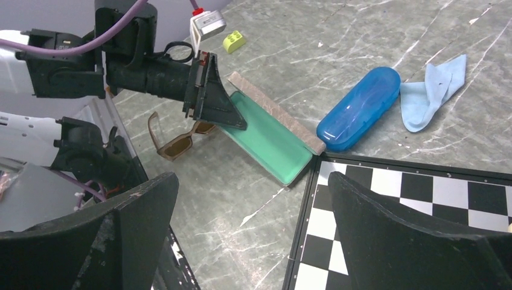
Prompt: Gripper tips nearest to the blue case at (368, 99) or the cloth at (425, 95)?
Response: the blue case

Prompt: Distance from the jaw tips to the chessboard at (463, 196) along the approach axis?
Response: 0.071 m

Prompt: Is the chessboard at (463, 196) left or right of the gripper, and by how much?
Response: right by 0.247 m

